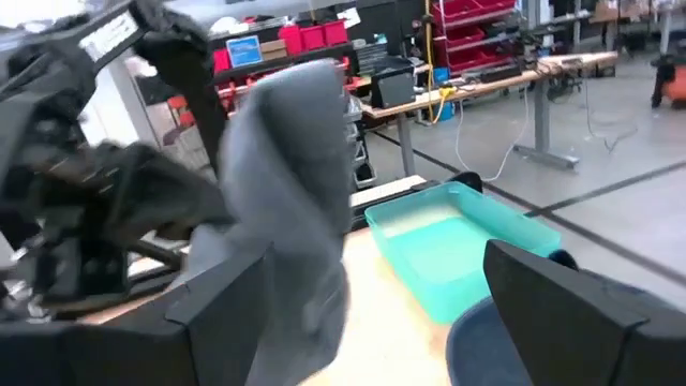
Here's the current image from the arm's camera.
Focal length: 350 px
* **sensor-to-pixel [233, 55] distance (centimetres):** 204.0
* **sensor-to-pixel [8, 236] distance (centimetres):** 54.3
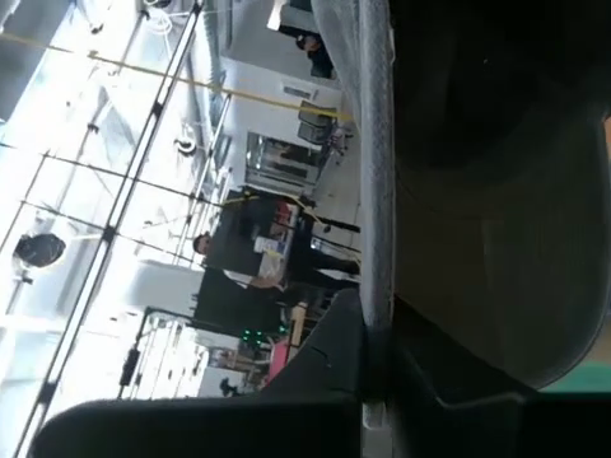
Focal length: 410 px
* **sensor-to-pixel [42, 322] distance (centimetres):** 344.7
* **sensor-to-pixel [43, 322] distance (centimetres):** 346.1
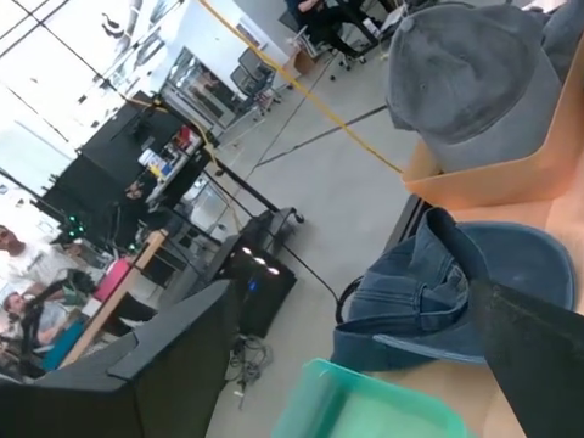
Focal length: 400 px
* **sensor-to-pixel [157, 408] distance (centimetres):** 6.7
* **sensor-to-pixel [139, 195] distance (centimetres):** 267.2
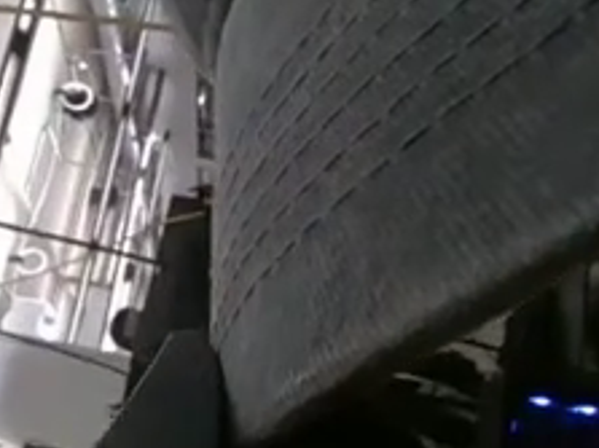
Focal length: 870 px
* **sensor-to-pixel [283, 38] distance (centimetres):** 10.3
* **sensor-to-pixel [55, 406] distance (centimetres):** 344.2
